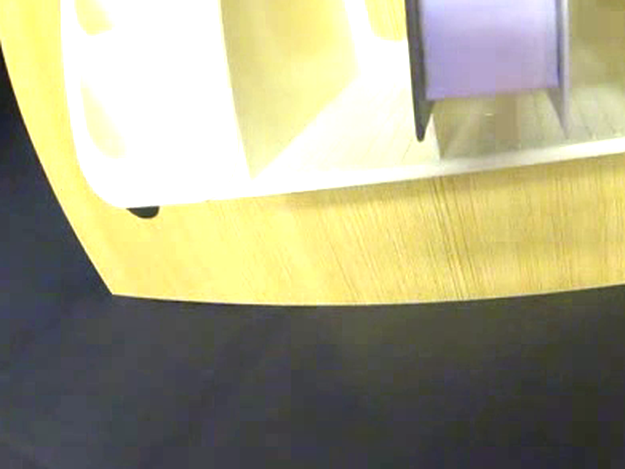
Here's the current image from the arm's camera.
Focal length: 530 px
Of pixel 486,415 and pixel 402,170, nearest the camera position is pixel 402,170.
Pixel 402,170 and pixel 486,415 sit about 9.2 inches from each other.
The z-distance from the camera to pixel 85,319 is 22.3 inches.
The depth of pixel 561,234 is 14.8 inches.
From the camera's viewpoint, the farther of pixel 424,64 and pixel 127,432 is pixel 127,432.
